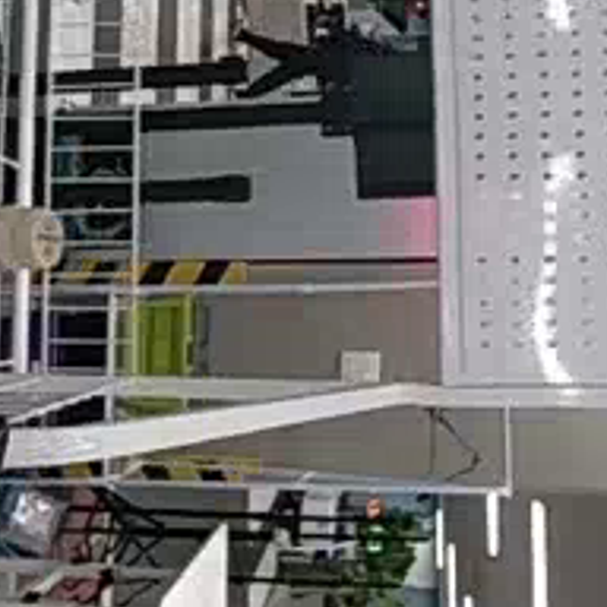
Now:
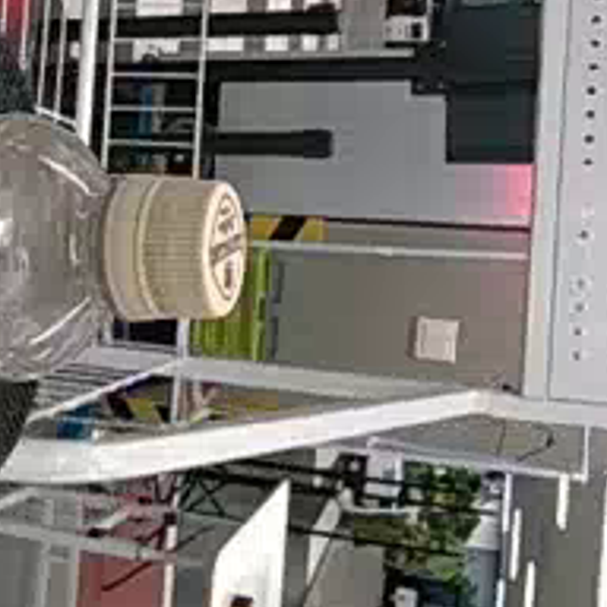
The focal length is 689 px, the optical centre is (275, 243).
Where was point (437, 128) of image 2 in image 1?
[347, 167]
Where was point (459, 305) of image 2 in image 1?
[379, 336]
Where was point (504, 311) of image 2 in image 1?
[422, 338]
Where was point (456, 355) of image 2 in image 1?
[380, 378]
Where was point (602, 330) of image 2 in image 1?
[503, 322]
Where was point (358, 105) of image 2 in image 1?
[272, 150]
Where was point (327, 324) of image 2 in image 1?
[254, 364]
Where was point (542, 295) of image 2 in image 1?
[451, 294]
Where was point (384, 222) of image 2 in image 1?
[303, 261]
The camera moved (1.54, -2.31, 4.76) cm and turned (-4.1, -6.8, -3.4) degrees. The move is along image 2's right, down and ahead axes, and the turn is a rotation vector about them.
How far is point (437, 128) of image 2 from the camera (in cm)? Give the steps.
Same point in image 1: (347, 167)
Lens distortion: small
Corrected for the turn = (347, 167) rotated by (4.1, 6.8, 3.4) degrees = (438, 122)
Shift in y = 122 - 128 = -6 px, too small to triangulate
Depth ≈ 215.8 cm
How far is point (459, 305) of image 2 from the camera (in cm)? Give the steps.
Same point in image 1: (379, 336)
Lens distortion: small
Corrected for the turn = (379, 336) rotated by (4.1, 6.8, 3.4) degrees = (459, 296)
Shift in y = 296 - 305 = -9 px, too small to triangulate
Depth ≈ 205.2 cm
